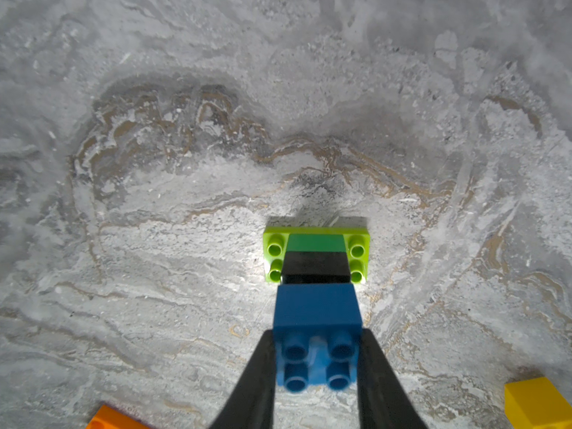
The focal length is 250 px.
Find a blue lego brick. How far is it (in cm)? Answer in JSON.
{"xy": [317, 330], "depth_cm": 8.6}
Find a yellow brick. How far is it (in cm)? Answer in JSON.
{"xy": [537, 408], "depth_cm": 17.6}
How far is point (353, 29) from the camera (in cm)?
12.3
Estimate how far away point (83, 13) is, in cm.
12.1
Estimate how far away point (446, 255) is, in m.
0.16
